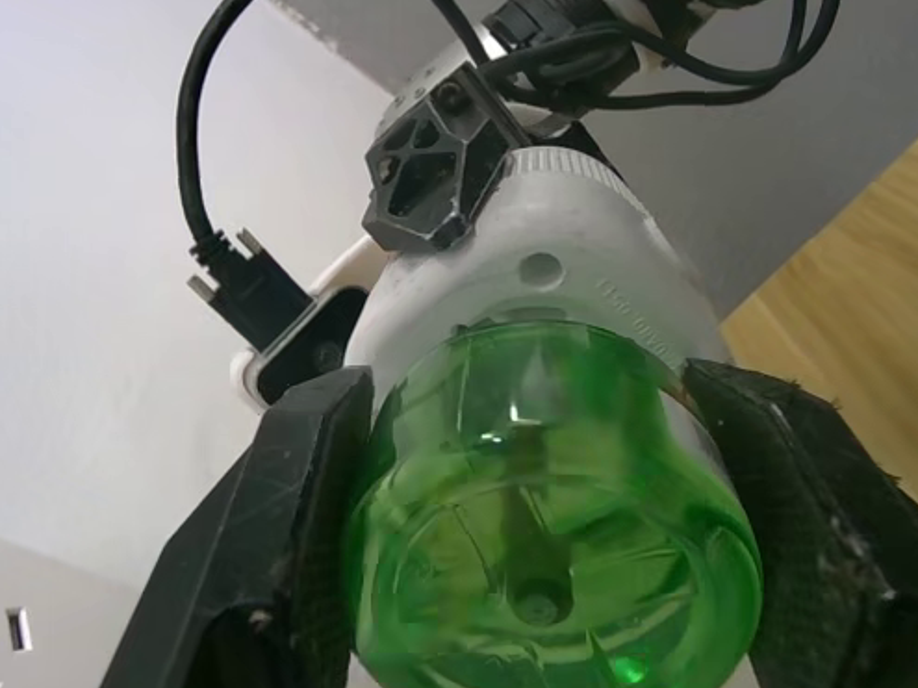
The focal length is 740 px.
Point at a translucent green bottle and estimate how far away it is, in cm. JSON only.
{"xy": [551, 549], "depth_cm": 7.3}
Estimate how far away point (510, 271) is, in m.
0.10
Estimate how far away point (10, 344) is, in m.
0.23
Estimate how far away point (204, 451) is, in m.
0.24
